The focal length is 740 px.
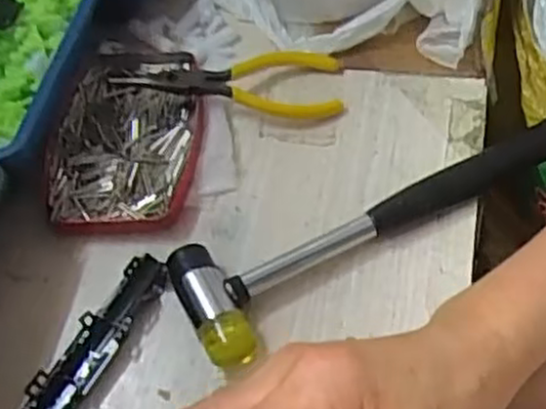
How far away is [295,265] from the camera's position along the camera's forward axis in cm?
36.8

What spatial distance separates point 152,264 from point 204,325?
5.6 centimetres

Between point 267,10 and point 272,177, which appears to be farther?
point 267,10

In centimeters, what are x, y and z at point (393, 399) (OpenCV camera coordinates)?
(3.7, 6.0, 22.2)

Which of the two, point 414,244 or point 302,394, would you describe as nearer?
point 302,394

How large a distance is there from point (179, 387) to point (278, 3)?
0.783 ft

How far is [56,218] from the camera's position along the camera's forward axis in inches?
16.15

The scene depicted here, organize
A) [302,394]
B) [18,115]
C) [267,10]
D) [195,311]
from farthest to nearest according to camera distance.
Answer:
[267,10]
[18,115]
[195,311]
[302,394]

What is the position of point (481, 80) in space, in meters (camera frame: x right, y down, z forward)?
(0.123, -0.074, 0.429)

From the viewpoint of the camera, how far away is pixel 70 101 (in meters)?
0.463

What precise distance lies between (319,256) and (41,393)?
146 millimetres

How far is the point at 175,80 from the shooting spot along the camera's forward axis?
0.429m

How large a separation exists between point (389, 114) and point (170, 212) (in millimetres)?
134

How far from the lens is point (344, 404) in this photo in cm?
21.6

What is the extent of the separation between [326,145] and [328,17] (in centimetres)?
8.9

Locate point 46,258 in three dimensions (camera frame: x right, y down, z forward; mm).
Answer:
(-119, 29, 404)

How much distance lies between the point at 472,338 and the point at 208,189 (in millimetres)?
204

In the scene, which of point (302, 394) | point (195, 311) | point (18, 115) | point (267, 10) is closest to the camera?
point (302, 394)

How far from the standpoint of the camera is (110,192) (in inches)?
16.26

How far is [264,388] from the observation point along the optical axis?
0.229 m

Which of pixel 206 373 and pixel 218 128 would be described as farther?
pixel 218 128

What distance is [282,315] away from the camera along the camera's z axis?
14.38 inches

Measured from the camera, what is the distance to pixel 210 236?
0.397 meters
